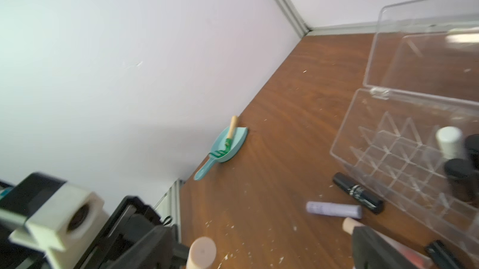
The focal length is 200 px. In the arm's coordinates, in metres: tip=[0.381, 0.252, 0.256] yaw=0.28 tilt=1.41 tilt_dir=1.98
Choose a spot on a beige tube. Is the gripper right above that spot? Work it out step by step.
Beige tube: pixel (202, 249)
Where the gripper would land: below the image
Offset right in the image ≈ -0.066 m
Offset up in the image ≈ 0.016 m
Image right, in the arm's axes = (cos(yaw), sin(yaw)) = (cos(0.28), sin(0.28)) = (0.961, 0.276)
Image up, in the arm's axes = (-sin(yaw), cos(yaw)) = (-0.276, 0.961)
Move = offset right × image right + offset up × image up = -0.066 × (0.961, 0.276) + 0.016 × (-0.276, 0.961) = (-0.068, -0.003) m
Goal = tip + move = (0.381, 0.252) + (-0.068, -0.003) = (0.313, 0.249) m
Length of the move = √((-0.068)² + (-0.003)²) = 0.068 m
Lined up (within 0.02 m)? 0.068 ≥ 0.02, so no
